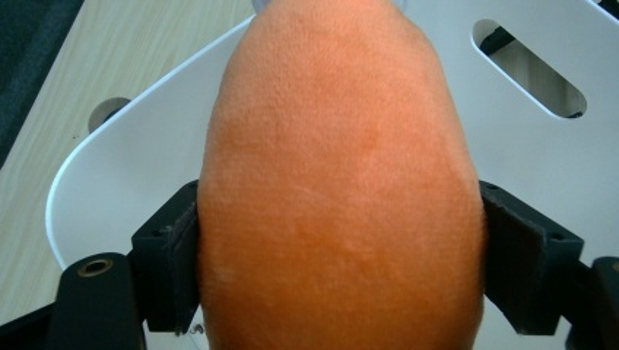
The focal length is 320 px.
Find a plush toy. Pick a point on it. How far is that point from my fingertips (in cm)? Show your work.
Where the fingertips would meet: at (336, 196), depth: about 11.4 cm
Plush toy: at (342, 239), depth: about 6.2 cm
Forward = object depth - fingertip depth = 6.2 - 11.4 = -5.2 cm
Right of the fingertips: about -0.3 cm
Down from the fingertips: about 0.5 cm
Total distance = sqrt(forward^2 + right^2 + down^2) = sqrt((-5.2)^2 + (-0.3)^2 + 0.5^2) = 5.2 cm
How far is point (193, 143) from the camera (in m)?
0.183
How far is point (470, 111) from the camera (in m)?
0.251
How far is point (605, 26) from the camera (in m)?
0.159
